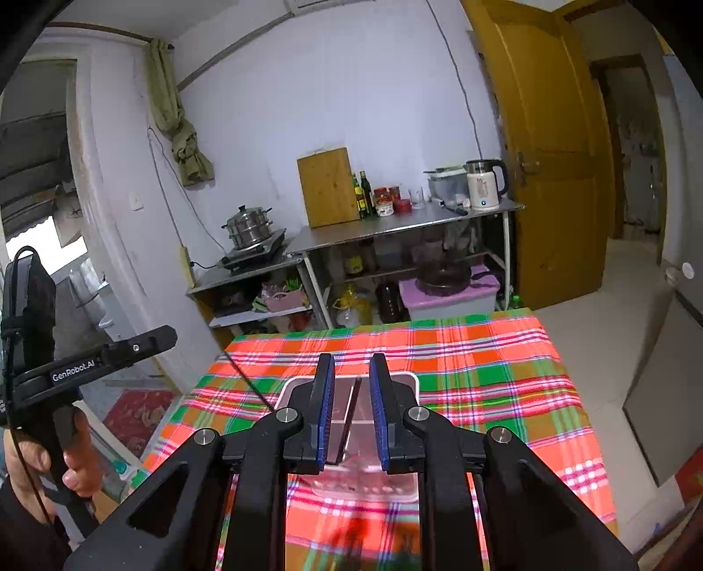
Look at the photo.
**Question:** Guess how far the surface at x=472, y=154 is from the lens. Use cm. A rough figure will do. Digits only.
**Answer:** 138

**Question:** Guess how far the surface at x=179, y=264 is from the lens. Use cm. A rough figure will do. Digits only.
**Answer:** 131

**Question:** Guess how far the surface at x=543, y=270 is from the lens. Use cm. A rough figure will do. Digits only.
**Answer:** 131

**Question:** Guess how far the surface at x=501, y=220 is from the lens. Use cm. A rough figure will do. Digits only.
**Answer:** 121

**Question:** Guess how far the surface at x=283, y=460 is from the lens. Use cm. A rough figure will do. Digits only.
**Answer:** 6

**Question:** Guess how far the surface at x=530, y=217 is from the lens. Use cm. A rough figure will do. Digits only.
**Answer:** 117

